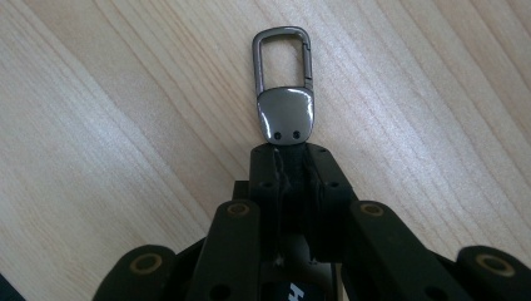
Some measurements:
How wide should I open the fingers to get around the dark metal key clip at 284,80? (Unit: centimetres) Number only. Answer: 2.2
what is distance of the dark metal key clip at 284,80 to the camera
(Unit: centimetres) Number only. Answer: 10.6
